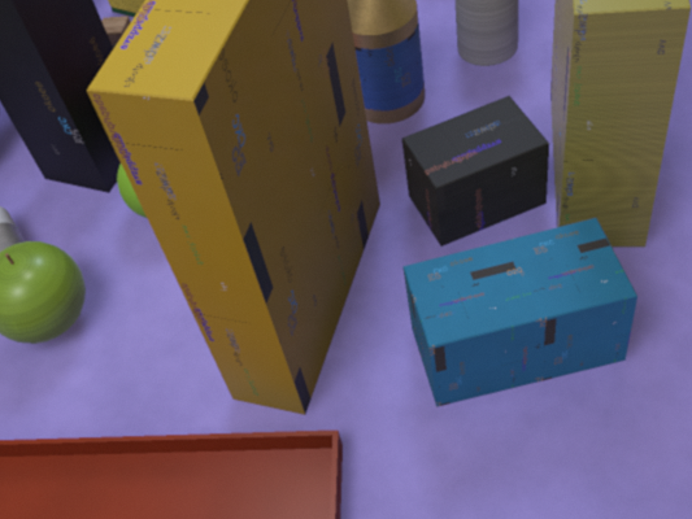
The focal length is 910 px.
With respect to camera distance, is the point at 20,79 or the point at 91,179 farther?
the point at 91,179

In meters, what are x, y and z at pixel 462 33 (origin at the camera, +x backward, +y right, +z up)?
(-0.788, 0.100, 0.195)

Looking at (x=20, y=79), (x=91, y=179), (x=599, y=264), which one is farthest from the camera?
(x=91, y=179)

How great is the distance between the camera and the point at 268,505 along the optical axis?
0.573 m

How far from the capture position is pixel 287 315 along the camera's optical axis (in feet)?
1.799

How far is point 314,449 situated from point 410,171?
22.2 centimetres

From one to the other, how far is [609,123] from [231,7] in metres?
0.262

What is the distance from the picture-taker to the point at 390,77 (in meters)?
0.736

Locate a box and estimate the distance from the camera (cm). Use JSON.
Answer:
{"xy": [37, 53], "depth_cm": 65.3}

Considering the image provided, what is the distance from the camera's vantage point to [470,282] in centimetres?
57.1

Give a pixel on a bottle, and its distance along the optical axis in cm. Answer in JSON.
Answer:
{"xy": [386, 40], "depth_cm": 70.7}

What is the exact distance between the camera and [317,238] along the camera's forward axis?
58.1cm

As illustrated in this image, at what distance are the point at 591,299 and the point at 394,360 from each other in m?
0.146

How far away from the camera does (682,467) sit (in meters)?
0.558

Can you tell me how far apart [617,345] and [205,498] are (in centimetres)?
28.2

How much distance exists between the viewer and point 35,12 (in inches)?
25.19

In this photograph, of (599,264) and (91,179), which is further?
(91,179)

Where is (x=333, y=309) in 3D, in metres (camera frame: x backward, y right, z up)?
(-0.638, -0.009, -0.035)

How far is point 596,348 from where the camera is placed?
58.7 cm
